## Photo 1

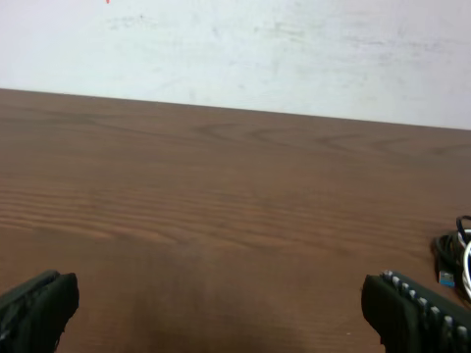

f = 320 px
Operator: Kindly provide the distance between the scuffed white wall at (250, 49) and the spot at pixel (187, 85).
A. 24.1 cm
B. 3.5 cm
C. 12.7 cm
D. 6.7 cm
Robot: C
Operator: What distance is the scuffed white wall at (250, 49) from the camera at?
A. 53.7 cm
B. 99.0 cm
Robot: A
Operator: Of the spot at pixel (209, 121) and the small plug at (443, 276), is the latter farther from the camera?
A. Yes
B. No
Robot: B
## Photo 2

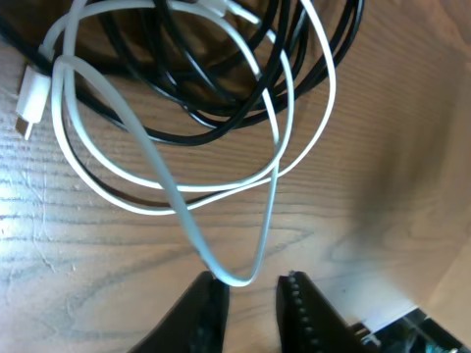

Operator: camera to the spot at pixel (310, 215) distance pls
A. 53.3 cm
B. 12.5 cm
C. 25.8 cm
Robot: C
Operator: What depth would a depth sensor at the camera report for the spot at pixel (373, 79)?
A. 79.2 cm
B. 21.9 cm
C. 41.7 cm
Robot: B
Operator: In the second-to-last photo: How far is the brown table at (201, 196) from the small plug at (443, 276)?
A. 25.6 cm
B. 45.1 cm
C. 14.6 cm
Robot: A
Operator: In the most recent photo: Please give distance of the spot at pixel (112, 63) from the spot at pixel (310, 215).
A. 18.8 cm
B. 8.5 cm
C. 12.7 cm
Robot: A
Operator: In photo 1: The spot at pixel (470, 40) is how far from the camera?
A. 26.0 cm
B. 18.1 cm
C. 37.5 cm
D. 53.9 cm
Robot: D
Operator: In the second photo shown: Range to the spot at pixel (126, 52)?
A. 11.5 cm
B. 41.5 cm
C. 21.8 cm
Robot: A
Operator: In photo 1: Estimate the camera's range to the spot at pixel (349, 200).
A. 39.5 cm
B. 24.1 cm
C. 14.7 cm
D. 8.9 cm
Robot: A
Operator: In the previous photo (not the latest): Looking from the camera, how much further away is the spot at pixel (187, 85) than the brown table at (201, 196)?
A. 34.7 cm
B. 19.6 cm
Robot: B
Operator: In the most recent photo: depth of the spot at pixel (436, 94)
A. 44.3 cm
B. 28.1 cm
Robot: B
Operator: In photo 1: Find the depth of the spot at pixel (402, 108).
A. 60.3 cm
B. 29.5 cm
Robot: A
